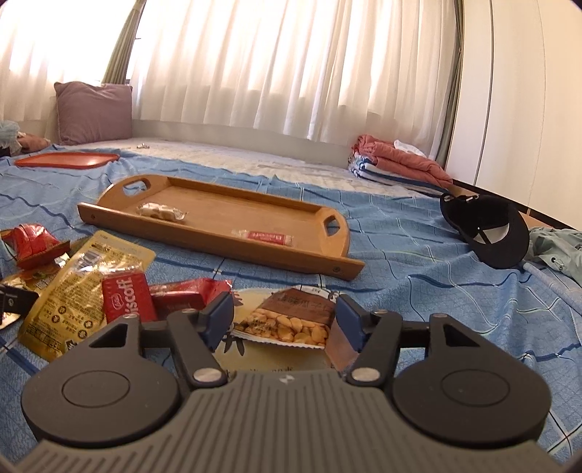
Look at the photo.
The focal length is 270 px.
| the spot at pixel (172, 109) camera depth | 156.8 cm |
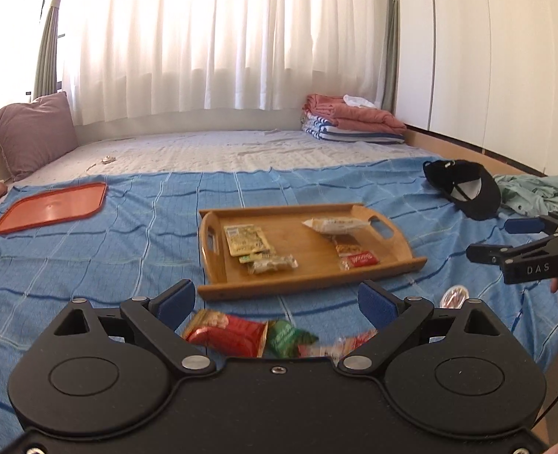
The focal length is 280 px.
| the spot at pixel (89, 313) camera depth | 7.6 cm |
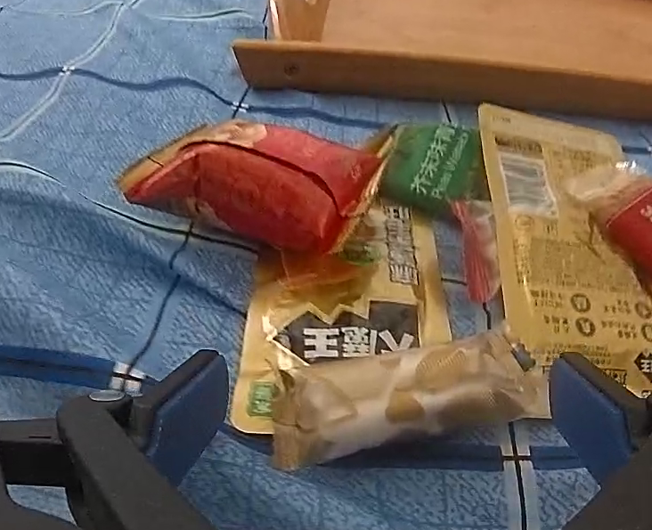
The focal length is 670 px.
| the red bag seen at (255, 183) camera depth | 22.2 cm |
